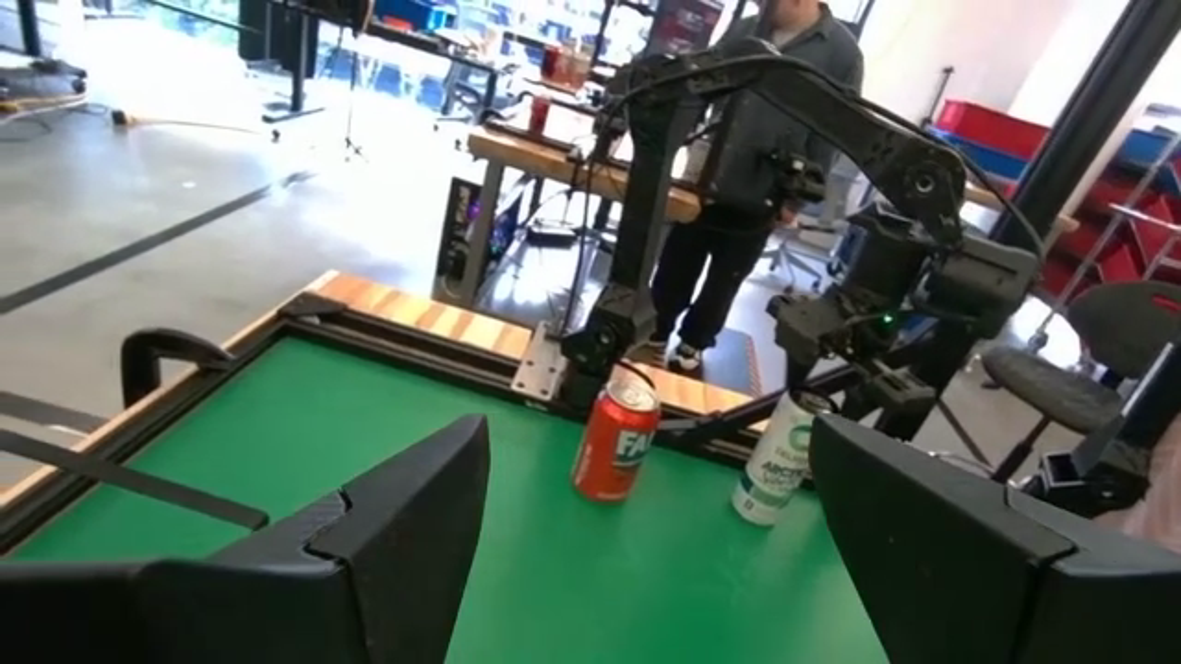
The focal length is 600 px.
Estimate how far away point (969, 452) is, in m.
2.660
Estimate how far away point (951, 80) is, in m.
3.738
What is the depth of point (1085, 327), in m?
1.900
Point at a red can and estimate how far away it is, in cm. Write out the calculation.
Pixel: (624, 414)
Endpoints: (592, 498), (638, 383)
Span in the image = √((638 - 592)² + (498 - 383)²) = 124 px
Real span ≈ 12.7 cm
Distance = focal length × real span / span in the image = 600 × 12.7 / 124 = 61.5 cm
